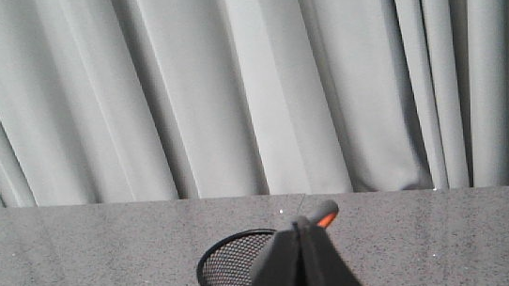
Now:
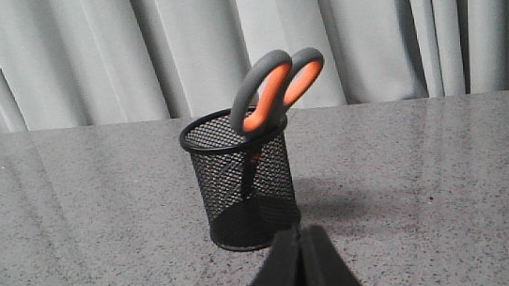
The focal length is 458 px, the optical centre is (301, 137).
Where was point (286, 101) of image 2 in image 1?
hidden
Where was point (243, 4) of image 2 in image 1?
[253, 96]
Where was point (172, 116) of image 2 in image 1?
[180, 196]
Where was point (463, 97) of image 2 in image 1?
[467, 191]
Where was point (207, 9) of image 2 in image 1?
[217, 99]
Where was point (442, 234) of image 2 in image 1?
out of view
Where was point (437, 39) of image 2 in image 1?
[440, 133]
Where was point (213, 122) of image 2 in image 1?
[228, 246]
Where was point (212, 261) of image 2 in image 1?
out of view
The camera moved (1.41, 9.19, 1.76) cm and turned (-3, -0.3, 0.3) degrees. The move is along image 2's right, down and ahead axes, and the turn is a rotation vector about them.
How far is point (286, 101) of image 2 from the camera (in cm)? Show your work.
Same point in image 1: hidden, so can't triangulate
Estimated depth ≈ 34.1 cm
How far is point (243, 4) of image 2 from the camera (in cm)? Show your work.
Same point in image 1: (253, 96)
Lens distortion: small
Corrected for the turn = (253, 96) rotated by (3, 0.3, -0.3) degrees = (255, 72)
Shift in y = 72 - 4 = 68 px
Pixels from centre = 72 - 137 = -65 px
Depth = (focal length × move down - pixels from centre × move ahead) / shift = (458 × 9.19 - (-65) × 1.76) / 68 = (4209.02 - (-114.4)) / 68 = 4323.42 / 68 = 63.6 cm
